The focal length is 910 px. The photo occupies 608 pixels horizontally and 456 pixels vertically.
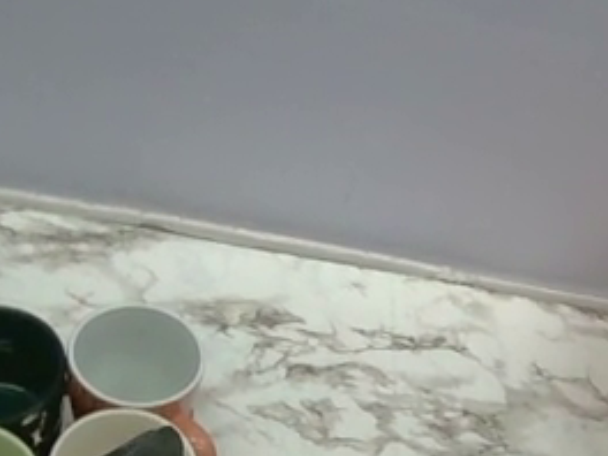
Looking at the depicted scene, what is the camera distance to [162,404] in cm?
54.7

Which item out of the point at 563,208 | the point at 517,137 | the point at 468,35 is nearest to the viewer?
the point at 468,35

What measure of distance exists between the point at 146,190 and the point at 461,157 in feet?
0.872

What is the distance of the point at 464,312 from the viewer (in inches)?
31.49

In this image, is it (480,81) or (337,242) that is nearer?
(480,81)

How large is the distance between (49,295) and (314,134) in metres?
0.240

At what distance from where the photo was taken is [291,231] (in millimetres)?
819

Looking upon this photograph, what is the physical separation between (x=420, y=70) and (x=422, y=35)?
0.029 m

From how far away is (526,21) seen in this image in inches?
26.39

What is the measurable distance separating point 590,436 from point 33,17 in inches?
21.14

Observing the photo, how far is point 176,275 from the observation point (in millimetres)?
765

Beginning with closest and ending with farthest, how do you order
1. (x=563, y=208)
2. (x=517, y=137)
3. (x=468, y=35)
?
(x=468, y=35) < (x=517, y=137) < (x=563, y=208)

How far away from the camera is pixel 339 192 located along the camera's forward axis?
0.787m

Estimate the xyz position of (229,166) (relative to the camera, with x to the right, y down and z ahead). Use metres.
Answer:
(-0.059, -0.049, 0.776)

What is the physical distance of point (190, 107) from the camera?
2.416 feet

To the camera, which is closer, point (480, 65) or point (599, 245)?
point (480, 65)

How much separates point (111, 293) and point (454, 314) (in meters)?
0.290

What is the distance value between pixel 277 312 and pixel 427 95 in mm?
213

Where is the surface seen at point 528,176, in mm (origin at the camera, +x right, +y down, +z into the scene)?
(192, -45, 765)

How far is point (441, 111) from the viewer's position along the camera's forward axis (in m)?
0.727

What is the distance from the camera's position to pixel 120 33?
0.698 metres

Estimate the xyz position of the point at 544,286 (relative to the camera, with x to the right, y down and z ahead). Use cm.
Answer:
(23.0, 5.5, 84.4)
